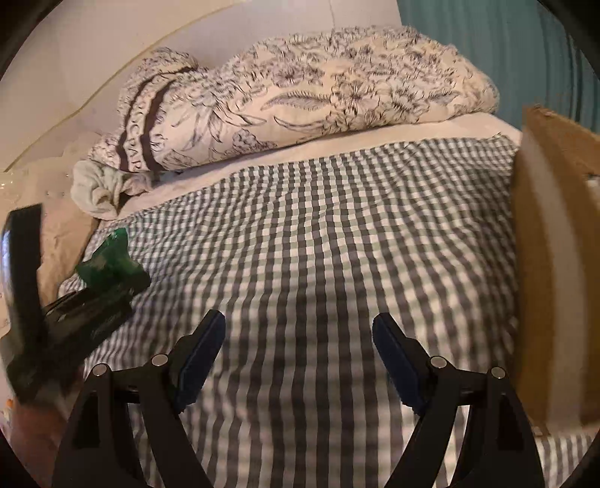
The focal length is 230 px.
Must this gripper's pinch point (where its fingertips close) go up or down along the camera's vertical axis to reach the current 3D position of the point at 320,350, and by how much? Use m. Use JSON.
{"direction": "down", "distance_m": 0.045}

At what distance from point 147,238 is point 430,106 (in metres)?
0.647

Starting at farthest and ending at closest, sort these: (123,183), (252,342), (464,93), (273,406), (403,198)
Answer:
(123,183) > (464,93) > (403,198) > (252,342) > (273,406)

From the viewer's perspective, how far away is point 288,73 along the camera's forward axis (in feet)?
1.232

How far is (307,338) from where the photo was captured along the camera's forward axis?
0.190 metres

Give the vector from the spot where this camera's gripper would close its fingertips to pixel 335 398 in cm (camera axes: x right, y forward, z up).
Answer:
(2.6, 2.2, -7.6)

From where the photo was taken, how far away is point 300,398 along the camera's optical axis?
15.7 centimetres

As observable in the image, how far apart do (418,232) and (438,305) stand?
0.296ft

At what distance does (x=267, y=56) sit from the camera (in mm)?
436

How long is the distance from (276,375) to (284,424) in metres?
0.044

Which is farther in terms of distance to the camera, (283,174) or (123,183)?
(123,183)

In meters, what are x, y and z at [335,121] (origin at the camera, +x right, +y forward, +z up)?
(0.069, 0.391, 0.249)

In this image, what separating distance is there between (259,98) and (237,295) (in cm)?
36.6

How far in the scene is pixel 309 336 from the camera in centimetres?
19.1

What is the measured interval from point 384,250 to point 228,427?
0.225 m

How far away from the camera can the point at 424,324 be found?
16.7cm

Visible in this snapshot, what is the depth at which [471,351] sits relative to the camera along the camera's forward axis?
13.5 centimetres

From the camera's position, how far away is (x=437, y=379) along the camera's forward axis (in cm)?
6.2

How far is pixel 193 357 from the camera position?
0.076 m

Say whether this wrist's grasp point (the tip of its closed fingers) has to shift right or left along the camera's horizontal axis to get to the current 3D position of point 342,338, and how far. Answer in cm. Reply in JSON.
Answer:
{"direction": "right", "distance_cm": 3.5}

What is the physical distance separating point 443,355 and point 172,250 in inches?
14.71

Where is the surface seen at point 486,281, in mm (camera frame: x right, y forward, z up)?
(174, 163, -28)

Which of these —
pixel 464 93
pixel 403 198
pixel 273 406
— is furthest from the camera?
pixel 464 93

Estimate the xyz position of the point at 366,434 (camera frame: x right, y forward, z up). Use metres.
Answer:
(0.049, 0.127, -0.135)

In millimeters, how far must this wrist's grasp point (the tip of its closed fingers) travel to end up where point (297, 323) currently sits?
78

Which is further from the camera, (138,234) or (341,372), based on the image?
(138,234)

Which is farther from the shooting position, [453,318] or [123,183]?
[123,183]
